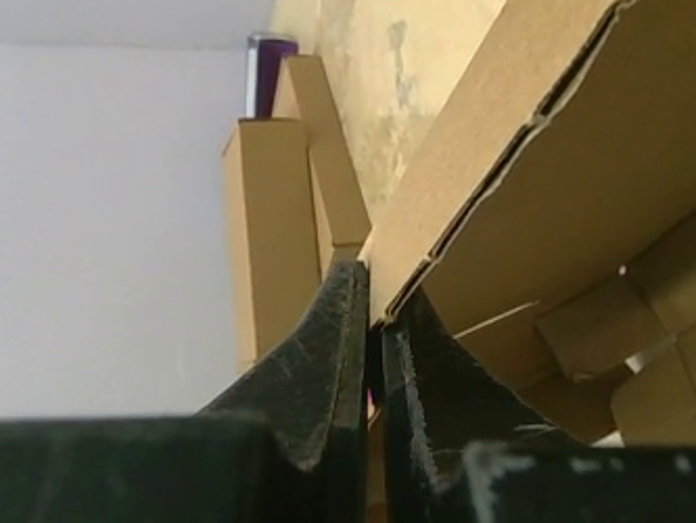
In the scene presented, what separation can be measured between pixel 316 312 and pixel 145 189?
2.498 feet

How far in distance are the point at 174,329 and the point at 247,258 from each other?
24.1cm

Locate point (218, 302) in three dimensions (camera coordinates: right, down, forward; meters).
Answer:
(-0.128, 0.039, 0.829)

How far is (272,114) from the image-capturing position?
0.782m

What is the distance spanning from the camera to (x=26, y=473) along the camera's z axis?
34mm

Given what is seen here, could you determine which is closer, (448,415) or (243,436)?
(243,436)

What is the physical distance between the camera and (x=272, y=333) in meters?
0.588

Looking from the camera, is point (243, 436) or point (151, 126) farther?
point (151, 126)

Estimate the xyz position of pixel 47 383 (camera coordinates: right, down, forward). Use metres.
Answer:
(-0.271, 0.109, 0.764)

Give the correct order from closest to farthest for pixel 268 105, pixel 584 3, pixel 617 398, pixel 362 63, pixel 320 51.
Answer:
pixel 584 3 → pixel 617 398 → pixel 362 63 → pixel 320 51 → pixel 268 105

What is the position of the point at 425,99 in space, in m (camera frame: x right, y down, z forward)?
(0.045, -0.094, 0.471)

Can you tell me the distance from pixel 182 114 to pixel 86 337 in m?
0.260

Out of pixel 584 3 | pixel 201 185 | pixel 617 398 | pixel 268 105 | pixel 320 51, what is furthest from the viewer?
pixel 201 185

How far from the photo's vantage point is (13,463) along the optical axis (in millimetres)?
35

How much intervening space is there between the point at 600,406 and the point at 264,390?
18.8 centimetres

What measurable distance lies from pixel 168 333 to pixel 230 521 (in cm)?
79.1

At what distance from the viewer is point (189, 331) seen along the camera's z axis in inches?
31.98

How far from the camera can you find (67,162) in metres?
0.839

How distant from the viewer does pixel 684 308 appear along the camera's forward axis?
0.239 meters

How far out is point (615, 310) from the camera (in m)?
0.237

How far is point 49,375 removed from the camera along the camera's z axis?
2.518 ft

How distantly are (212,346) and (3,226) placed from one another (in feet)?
0.757
